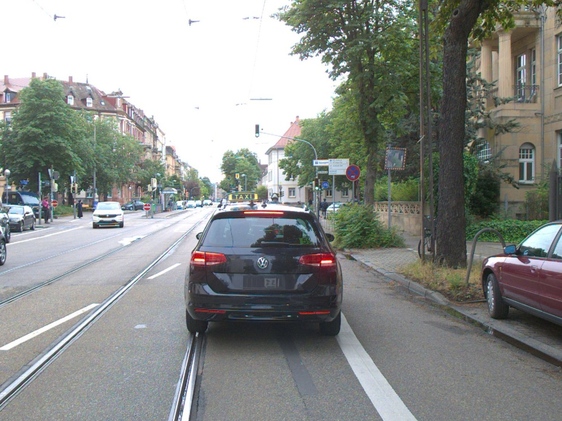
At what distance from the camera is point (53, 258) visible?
16.9 meters

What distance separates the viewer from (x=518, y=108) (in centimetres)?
2918

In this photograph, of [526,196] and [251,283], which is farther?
[526,196]

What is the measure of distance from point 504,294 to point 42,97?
60.7m

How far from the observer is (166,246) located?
21.1 metres

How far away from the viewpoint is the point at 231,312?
625 cm

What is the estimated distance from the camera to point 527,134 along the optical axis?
95.8 ft

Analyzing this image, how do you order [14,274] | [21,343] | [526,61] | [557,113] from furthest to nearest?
[526,61], [557,113], [14,274], [21,343]

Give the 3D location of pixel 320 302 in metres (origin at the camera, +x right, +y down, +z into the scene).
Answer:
(0.39, 0.88, 6.36)

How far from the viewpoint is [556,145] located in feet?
92.6

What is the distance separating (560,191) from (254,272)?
1282cm

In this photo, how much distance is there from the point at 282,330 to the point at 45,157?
5921 cm

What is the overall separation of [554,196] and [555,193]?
66 millimetres

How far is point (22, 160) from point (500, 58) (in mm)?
47076

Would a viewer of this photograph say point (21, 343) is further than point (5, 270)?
No

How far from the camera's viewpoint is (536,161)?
1151 inches

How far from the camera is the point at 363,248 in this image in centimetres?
2124

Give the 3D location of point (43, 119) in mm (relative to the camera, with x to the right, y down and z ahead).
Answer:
(-23554, -8599, 61167)

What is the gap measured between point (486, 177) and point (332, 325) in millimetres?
23943

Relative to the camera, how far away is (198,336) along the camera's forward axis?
626 cm

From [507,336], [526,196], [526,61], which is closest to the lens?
[507,336]

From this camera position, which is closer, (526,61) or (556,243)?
(556,243)

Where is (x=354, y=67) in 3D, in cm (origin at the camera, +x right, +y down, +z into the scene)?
(242, -453, 2083)
